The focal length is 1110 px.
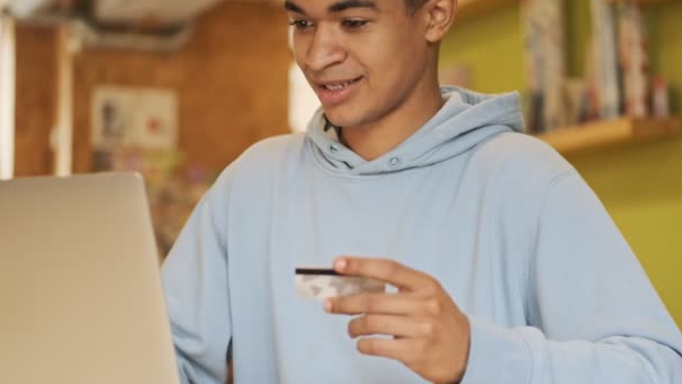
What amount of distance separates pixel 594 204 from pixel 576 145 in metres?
1.81

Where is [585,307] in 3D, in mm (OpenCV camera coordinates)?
(236, 112, 1074)

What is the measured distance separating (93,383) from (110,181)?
0.57 ft

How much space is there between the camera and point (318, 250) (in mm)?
1284

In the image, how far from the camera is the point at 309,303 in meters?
1.25

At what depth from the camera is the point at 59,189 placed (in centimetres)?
97

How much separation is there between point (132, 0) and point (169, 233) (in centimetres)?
144

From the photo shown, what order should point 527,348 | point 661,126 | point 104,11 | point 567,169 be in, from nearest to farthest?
point 527,348 → point 567,169 → point 661,126 → point 104,11

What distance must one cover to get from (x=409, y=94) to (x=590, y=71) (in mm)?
1651

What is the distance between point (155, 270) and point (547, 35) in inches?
90.1

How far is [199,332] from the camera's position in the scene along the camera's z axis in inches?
51.9

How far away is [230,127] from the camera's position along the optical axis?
761 cm

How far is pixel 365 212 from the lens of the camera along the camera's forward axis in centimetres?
128

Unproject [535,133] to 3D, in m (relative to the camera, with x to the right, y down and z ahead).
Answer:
(0.55, -0.17, 3.14)

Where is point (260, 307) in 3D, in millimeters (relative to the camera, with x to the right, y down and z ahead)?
(-96, 138, 1331)

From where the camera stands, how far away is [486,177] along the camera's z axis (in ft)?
4.00

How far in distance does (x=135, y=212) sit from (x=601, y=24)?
6.63 feet

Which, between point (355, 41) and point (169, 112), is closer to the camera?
point (355, 41)

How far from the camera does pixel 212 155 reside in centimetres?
760

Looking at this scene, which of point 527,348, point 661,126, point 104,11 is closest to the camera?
point 527,348

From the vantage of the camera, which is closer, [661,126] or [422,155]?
[422,155]

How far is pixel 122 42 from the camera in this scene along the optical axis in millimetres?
7309

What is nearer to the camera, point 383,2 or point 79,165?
point 383,2
